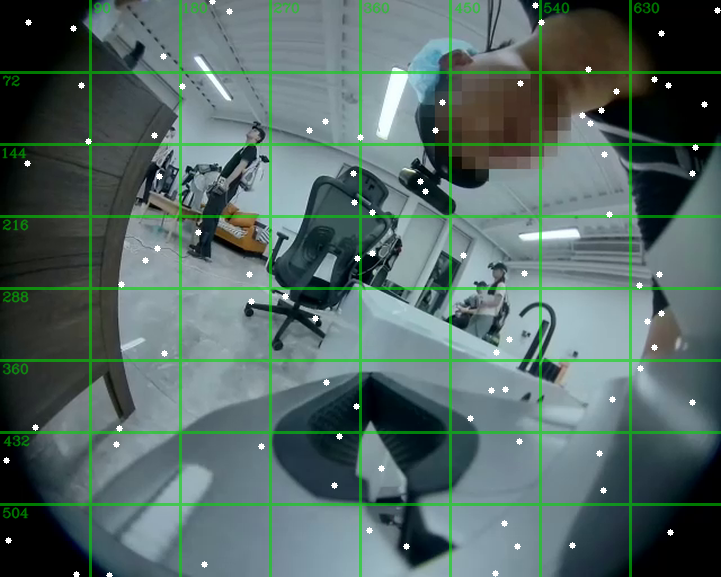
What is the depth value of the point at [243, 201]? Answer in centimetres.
Roughly 278.2 cm from the viewpoint.
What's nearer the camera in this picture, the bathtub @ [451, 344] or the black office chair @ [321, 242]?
The bathtub, I think.
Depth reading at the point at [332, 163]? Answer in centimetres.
Its depth is about 295.3 cm.
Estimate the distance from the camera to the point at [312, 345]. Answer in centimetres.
The camera is 111.6 cm from the point at [312, 345].
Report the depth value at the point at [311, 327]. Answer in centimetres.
114.9 cm from the camera.
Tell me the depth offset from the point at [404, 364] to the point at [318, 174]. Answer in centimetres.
Around 264.4 cm deeper.
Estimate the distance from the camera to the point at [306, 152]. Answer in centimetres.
The camera is 283.1 cm from the point at [306, 152].
